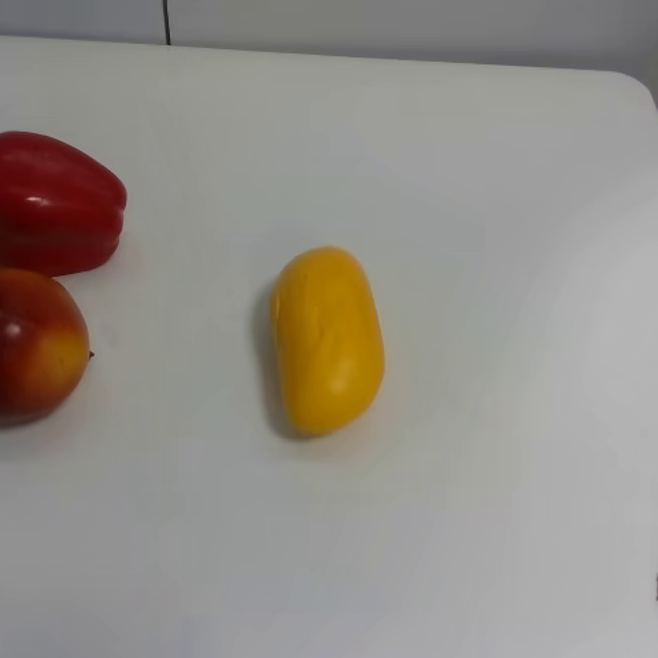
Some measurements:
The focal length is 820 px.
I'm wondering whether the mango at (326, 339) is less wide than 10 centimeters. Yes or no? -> yes
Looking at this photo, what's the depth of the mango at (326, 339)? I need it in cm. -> About 43.0 centimeters.
